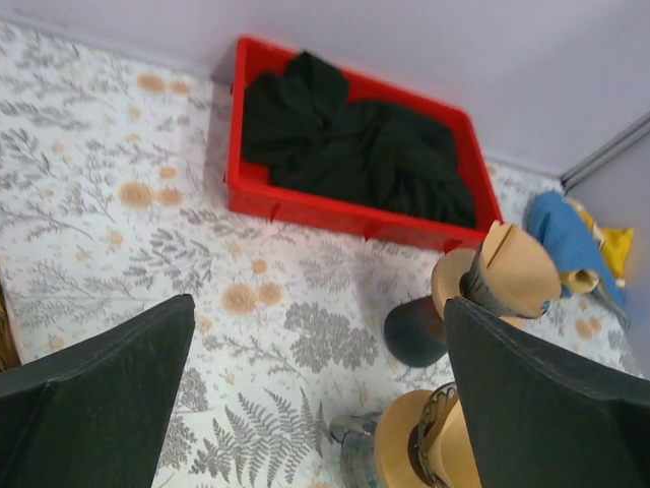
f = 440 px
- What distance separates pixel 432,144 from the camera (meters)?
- It's 0.724 meters away.
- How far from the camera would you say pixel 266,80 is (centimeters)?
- Depth: 65.1 centimeters.
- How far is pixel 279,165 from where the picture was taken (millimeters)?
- Depth: 625 millimeters.
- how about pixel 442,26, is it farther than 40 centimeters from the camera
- yes
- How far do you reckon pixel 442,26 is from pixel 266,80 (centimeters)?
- Roughly 28.5 centimeters in a straight line.
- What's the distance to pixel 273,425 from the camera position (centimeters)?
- The camera is 46.7 centimeters from pixel 273,425.
